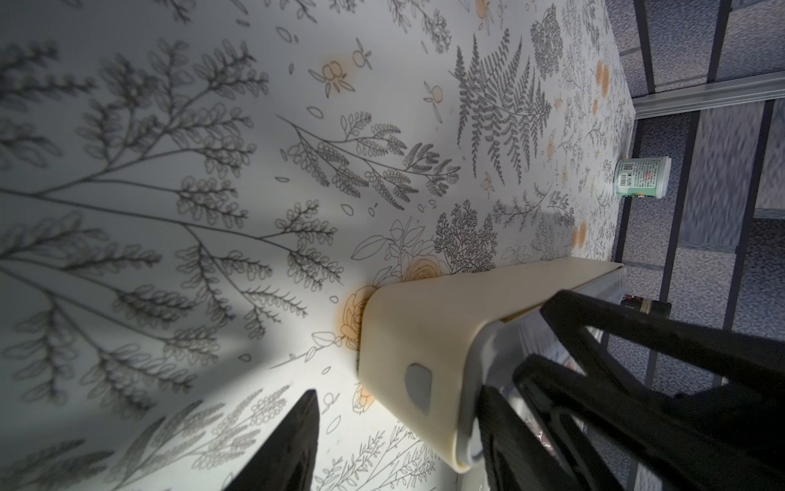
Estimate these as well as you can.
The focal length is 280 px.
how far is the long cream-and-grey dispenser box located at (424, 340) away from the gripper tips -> 0.02 m.
